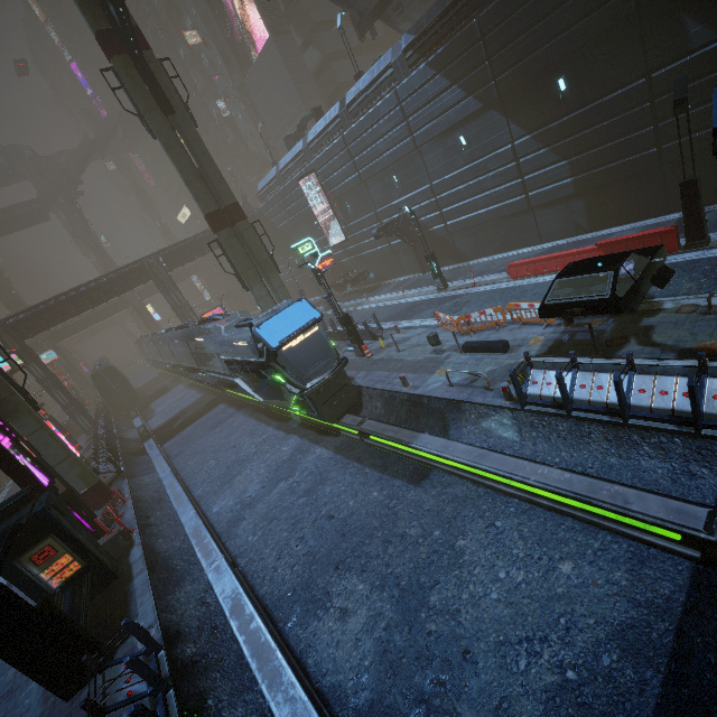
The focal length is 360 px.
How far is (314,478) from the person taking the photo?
13.6 m

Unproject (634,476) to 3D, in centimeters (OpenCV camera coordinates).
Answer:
(602, 257, 781)

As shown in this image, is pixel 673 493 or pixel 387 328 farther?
pixel 387 328

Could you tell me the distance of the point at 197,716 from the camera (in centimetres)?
715

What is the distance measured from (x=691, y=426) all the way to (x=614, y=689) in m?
4.96

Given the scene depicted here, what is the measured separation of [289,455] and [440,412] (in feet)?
24.0

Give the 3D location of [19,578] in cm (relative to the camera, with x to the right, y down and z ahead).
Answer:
(-989, 642, 1046)

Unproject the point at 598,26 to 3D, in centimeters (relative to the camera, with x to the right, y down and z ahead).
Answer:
(1003, -1387, 1497)

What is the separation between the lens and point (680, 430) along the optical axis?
7285mm

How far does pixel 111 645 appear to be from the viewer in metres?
9.39

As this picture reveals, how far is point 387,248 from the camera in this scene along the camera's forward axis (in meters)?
30.8

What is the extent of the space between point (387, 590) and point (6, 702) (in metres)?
10.5

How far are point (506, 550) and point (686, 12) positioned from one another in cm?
2011

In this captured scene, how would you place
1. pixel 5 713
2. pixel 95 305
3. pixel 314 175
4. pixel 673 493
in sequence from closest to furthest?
pixel 673 493
pixel 5 713
pixel 314 175
pixel 95 305

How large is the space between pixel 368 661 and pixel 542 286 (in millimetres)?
15558

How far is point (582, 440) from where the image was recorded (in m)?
8.82

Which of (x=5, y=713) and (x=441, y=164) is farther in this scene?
(x=441, y=164)

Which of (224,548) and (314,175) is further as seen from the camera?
(314,175)

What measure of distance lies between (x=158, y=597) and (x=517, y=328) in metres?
15.0

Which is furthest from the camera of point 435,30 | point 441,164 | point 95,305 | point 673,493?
point 95,305

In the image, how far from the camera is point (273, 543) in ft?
37.9

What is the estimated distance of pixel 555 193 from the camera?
19.6 metres

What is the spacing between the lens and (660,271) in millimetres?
10125
